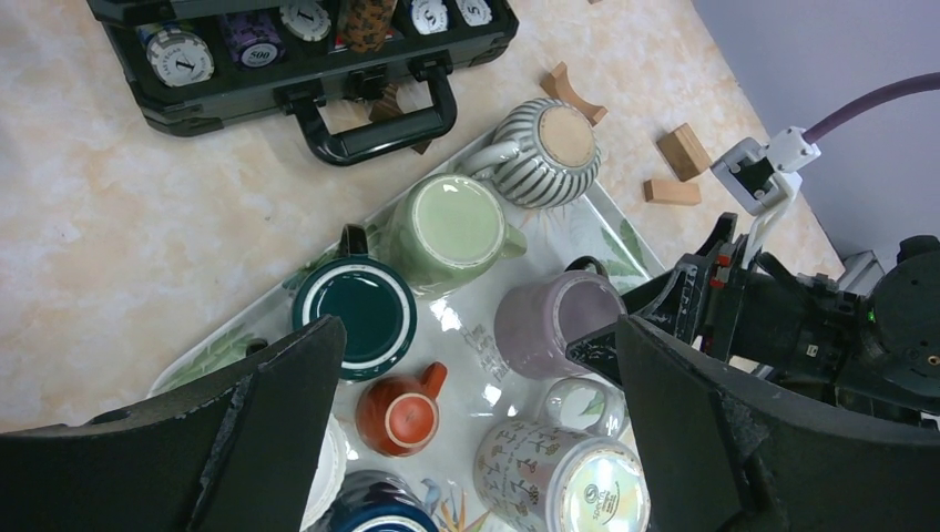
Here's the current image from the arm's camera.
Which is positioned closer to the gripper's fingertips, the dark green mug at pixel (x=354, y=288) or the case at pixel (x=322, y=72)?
The dark green mug.

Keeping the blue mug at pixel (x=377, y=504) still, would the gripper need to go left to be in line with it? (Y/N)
Y.

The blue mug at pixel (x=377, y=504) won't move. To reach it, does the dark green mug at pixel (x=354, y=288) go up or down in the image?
Down.

